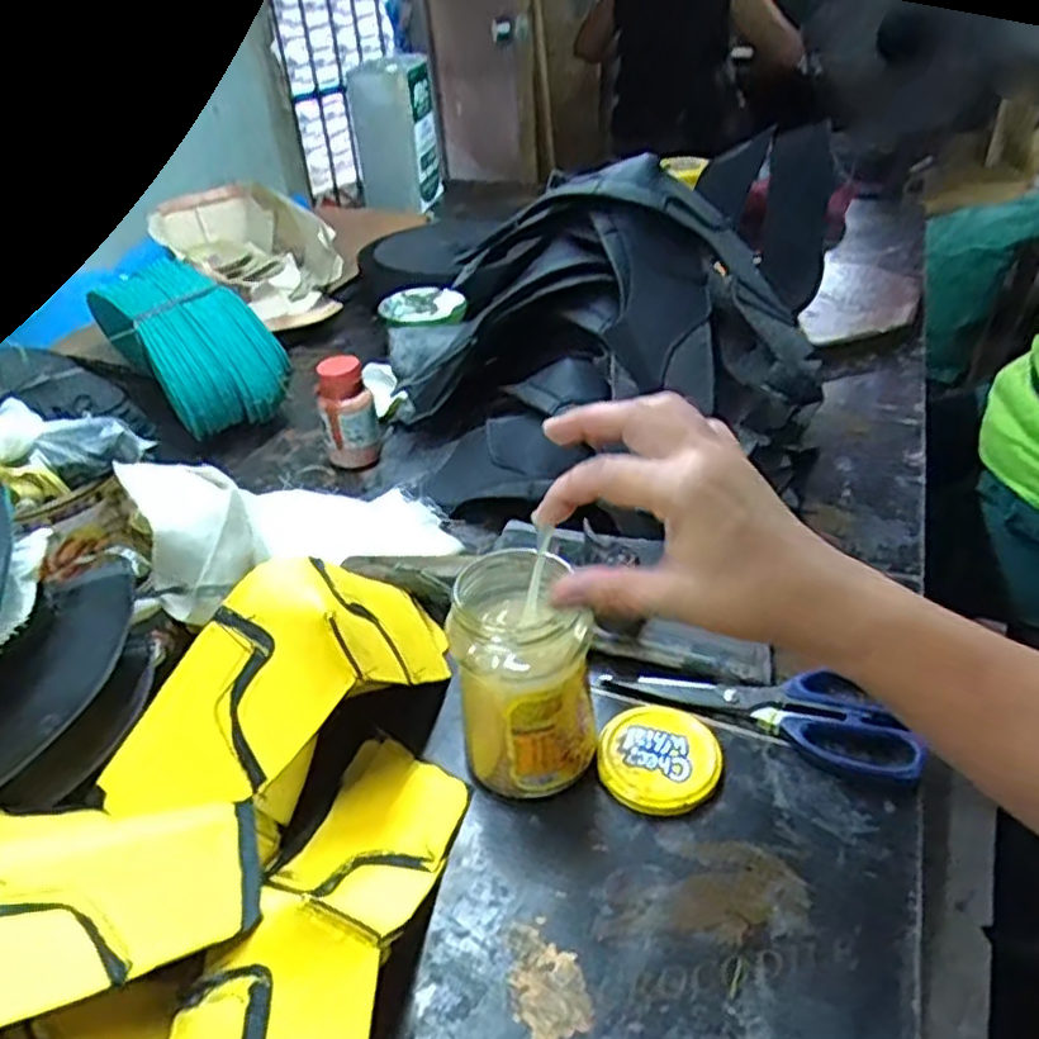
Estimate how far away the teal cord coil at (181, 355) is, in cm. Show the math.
Opposite edges: (132, 273), (266, 422)
Actual span ≈ 21.4 cm
Span in pixels = √((266 − 132)² + (422 − 273)²) = 200 px
Focal length ≈ 810 px
Depth = focal length × actual span / span in pixels = 810 × 21.4 / 200 = 86.7 cm
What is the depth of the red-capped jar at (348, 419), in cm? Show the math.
Opposite edges: (336, 354), (361, 470)
Actual span ≈ 11.2 cm
Span in pixels = √((361 − 336)² + (470 − 354)²) = 119 px
Depth = focal length × actual span / span in pixels = 810 × 11.2 / 119 = 76.2 cm
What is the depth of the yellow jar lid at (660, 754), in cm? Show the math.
Opposite edges: (596, 760), (723, 760)
Actual span ≈ 7.6 cm
Span in pixels = 723 − 596 = 127 px
Depth = focal length × actual span / span in pixels = 810 × 7.6 / 127 = 48.5 cm
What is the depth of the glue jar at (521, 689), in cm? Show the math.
Opposite edges: (516, 549), (524, 798)
Actual span ≈ 14.2 cm
Span in pixels = √((524 − 516)² + (798 − 549)²) = 249 px
Depth = focal length × actual span / span in pixels = 810 × 14.2 / 249 = 46.2 cm
